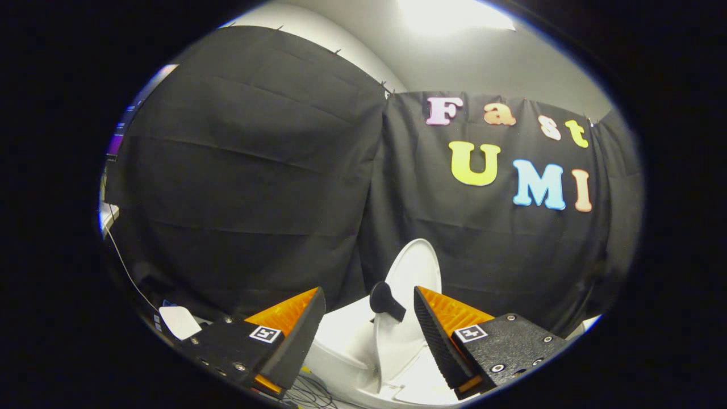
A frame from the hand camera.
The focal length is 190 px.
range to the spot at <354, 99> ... 102 centimetres
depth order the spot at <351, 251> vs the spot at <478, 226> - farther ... the spot at <351, 251>
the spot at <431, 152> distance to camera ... 106 centimetres
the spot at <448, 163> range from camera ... 102 centimetres
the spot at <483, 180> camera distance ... 91 centimetres
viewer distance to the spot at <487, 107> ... 90 centimetres
